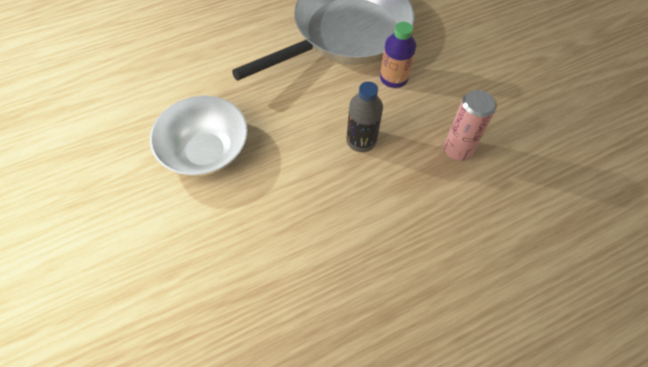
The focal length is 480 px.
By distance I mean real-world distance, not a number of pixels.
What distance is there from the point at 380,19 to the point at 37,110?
69.8 centimetres

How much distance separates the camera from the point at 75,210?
790mm

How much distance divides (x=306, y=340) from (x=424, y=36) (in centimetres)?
65.6

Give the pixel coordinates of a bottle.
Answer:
(364, 118)

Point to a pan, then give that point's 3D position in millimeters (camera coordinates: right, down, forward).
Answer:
(342, 23), at (39, -336, 1007)

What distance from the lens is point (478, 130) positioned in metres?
0.761

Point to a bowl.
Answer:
[198,136]

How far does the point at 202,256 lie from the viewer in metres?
0.753

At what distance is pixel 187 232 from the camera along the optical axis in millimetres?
773

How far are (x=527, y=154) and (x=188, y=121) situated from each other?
60.7 cm

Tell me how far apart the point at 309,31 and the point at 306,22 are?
2.0 centimetres

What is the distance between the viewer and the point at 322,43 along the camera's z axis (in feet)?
3.207

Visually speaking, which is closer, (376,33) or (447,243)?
(447,243)

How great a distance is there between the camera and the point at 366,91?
743mm

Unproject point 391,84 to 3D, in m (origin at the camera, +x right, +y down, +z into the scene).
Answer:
(0.129, -0.189, 0.918)

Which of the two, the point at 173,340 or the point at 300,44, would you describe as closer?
the point at 173,340

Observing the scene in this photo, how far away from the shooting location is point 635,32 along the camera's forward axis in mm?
1005

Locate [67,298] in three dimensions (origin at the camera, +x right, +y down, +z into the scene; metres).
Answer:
(-0.387, 0.174, 0.718)

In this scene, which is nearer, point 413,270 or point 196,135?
point 413,270

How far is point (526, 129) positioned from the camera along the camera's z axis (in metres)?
0.881
